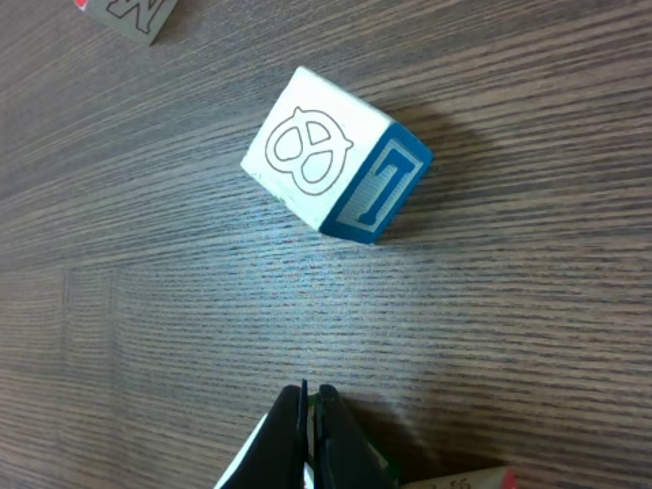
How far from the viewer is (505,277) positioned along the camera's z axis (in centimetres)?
10.7

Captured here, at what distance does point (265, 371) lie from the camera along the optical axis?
0.139 meters

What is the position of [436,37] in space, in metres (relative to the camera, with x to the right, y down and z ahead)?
(0.030, -0.057, 0.121)

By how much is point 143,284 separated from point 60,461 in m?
0.094

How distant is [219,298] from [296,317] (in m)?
0.033

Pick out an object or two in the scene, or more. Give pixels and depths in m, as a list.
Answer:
- blue-edged cube [334,160]: 0.097 m

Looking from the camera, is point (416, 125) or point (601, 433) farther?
point (416, 125)

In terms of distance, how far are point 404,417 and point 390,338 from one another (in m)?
0.020

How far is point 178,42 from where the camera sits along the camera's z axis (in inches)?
6.88

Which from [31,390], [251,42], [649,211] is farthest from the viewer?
[31,390]

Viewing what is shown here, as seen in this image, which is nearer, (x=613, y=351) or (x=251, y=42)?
(x=613, y=351)

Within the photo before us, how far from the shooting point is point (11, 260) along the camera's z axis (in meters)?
0.227

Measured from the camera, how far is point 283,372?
0.445ft

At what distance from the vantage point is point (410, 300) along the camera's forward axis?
11.8 centimetres

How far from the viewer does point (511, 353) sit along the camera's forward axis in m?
0.105

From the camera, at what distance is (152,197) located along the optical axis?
6.84 inches

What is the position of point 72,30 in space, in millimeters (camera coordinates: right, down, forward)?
(-129, -109, 217)

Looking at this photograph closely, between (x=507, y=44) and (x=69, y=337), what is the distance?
20.3 centimetres
